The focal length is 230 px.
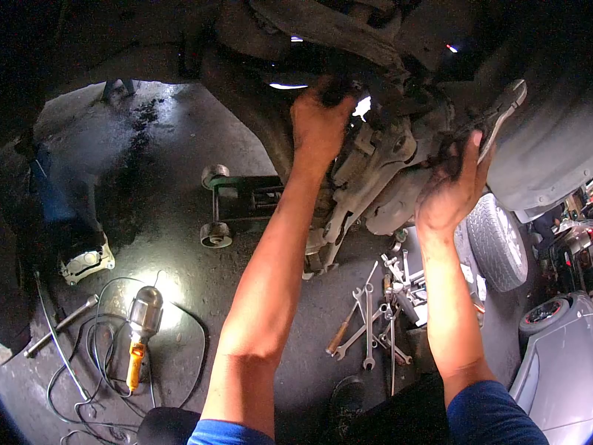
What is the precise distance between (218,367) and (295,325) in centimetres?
45.1

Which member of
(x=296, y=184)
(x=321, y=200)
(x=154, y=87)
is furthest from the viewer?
(x=154, y=87)

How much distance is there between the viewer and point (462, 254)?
3.719ft

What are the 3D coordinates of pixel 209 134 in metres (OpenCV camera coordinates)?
(-0.363, -0.365, 0.850)

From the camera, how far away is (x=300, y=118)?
25.9 centimetres

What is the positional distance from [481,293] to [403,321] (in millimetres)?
766

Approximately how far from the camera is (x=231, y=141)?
88.1 cm

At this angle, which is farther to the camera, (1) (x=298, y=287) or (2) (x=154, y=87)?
(2) (x=154, y=87)

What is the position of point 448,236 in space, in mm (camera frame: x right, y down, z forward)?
(170, 16, 216)

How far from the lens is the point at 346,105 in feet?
0.842

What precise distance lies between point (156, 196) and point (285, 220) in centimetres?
59.6

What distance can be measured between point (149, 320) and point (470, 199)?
64.5 centimetres

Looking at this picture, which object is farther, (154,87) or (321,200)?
(154,87)

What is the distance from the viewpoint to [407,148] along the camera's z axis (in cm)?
20.3

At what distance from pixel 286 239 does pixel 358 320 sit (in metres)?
0.571

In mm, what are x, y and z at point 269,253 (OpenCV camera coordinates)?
(-32, 36, 264)

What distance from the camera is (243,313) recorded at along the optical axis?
244mm

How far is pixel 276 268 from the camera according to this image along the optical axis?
25.8 centimetres

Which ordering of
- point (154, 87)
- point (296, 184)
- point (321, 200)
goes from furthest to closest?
point (154, 87) → point (321, 200) → point (296, 184)

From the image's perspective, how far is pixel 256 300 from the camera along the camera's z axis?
9.76 inches

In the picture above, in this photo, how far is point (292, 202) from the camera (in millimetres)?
267

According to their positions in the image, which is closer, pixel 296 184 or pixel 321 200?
pixel 296 184

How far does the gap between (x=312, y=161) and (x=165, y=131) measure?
81.0 centimetres
